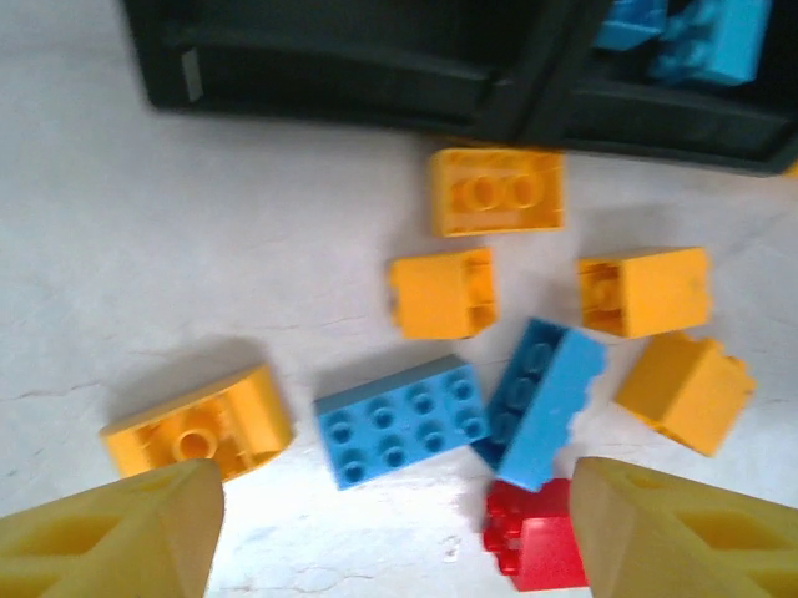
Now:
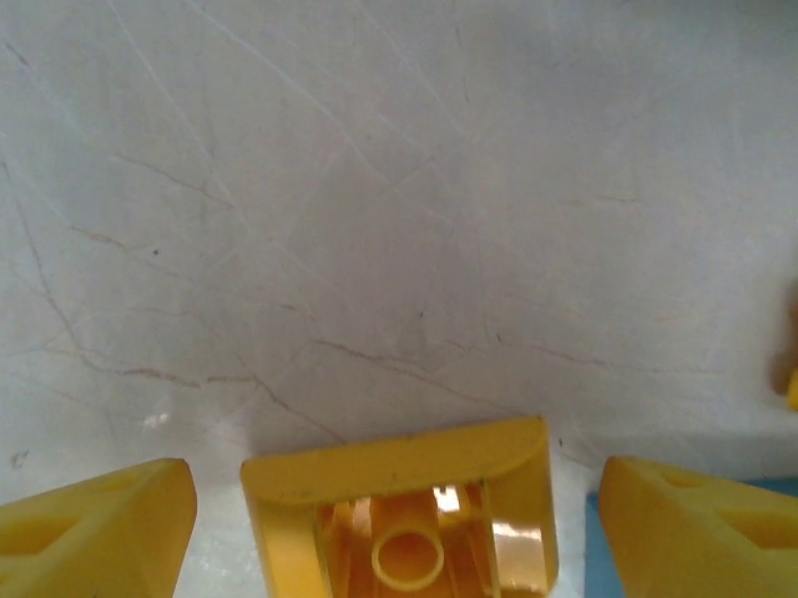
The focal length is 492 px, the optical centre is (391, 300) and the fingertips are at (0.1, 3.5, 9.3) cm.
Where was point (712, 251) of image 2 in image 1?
[336, 254]
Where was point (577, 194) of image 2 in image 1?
[252, 242]
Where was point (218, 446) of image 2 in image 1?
[87, 426]
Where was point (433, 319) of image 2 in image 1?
[195, 324]
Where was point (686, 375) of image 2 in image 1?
[344, 322]
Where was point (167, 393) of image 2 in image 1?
[48, 403]
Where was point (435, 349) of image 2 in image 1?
[201, 339]
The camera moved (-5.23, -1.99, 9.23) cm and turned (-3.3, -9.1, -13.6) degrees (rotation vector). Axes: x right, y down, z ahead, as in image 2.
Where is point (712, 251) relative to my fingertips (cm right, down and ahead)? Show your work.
Match in image 1: (336, 254)
Lens distortion: small
With the camera's turn undone = (336, 254) rotated by (3.3, 9.1, 13.6) degrees = (429, 223)
Shift in x = 429 - 712 = -283 px
Pixels from centre = 429 - 391 = 38 px
Depth = (focal length × move right - pixels from centre × move ahead) / shift = (492 × (-5.23) - 38 × 9.23) / (-283) = (-2573.16 - 350.74) / (-283) = -2923.9 / (-283) = 10.3 cm
Right of the camera = (x - centre x) × depth / focal length = (712 - 391) × 10.3 / 492 = 6.7 cm
Down from the camera = (y - centre y) × depth / focal length = (251 - 300) × 10.3 / 492 = -1.0 cm
From the fingertips = (right, down, depth) - fingertips = (6.7, -1.0, 10.3) - (0.1, 3.5, 9.3) = (6.6, -4.5, 1.0) cm
Would closing now pinch that exact spot? no
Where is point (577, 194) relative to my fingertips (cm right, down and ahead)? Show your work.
Match in image 1: (252, 242)
Lens distortion: small
With the camera's turn undone = (252, 242) rotated by (3.3, 9.1, 13.6) degrees = (352, 194)
Shift in x = 352 - 577 = -225 px
Pixels from centre = 352 - 391 = -39 px
Depth = (focal length × move right - pixels from centre × move ahead) / shift = (492 × (-5.23) - (-39) × 9.23) / (-225) = (-2573.16 - (-359.97)) / (-225) = -2213.19 / (-225) = 9.8 cm
Right of the camera = (x - centre x) × depth / focal length = (577 - 391) × 9.8 / 492 = 3.7 cm
Down from the camera = (y - centre y) × depth / focal length = (194 - 300) × 9.8 / 492 = -2.1 cm
From the fingertips = (right, down, depth) - fingertips = (3.7, -2.1, 9.8) - (0.1, 3.5, 9.3) = (3.6, -5.6, 0.5) cm
Would closing now pinch that exact spot? no
